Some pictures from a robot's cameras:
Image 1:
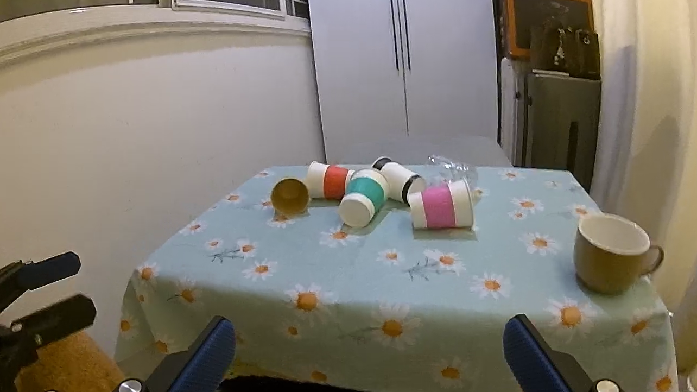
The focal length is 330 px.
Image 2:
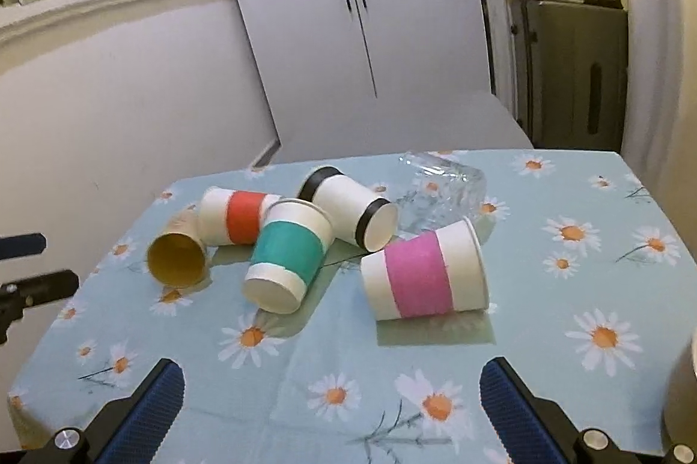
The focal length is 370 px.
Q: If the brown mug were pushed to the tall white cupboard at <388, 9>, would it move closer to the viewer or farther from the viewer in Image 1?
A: farther
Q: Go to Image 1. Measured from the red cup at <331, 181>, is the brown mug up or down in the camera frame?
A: down
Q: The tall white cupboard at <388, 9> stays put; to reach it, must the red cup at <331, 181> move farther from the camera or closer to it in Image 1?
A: farther
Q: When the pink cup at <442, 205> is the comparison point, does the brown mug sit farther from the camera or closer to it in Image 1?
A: closer
